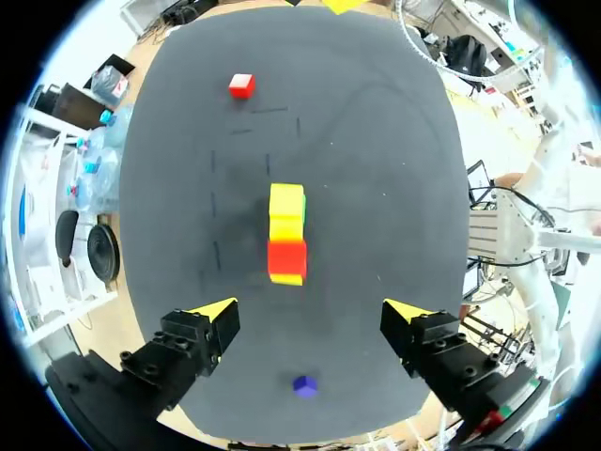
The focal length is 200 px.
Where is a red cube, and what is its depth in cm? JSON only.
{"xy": [286, 256], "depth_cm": 15.7}
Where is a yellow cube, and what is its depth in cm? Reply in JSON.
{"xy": [286, 197], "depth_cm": 18.2}
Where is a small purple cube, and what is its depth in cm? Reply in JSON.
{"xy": [305, 385], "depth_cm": 26.4}
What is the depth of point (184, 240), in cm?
25.7
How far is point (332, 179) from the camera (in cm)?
27.5
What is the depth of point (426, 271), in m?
0.301
